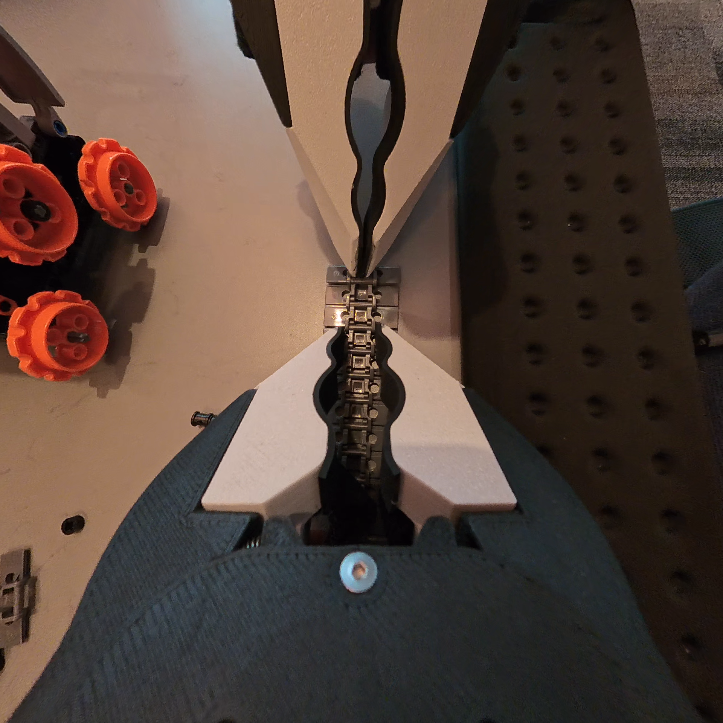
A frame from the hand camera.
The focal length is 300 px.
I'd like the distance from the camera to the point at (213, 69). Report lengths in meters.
Approx. 0.193 metres

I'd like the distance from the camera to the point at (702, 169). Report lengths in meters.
Approx. 1.014 metres

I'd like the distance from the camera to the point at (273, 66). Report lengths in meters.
Approx. 0.091 metres

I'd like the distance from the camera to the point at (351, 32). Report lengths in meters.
Approx. 0.088 metres

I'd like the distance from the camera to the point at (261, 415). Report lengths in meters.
Approx. 0.084 metres

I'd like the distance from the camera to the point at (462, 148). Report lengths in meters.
Approx. 0.164 metres

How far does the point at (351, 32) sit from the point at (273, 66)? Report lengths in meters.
Approx. 0.025 metres

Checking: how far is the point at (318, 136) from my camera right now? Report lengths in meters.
Approx. 0.104 metres

